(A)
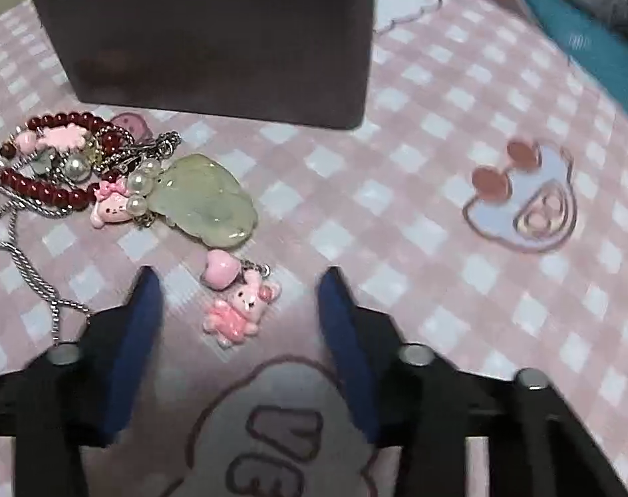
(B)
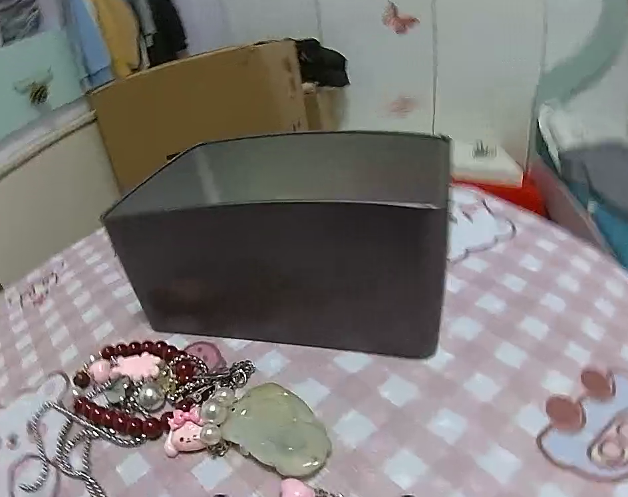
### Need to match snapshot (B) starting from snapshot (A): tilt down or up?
up

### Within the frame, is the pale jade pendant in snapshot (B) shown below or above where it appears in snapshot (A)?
below

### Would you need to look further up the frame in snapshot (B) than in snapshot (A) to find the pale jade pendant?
no

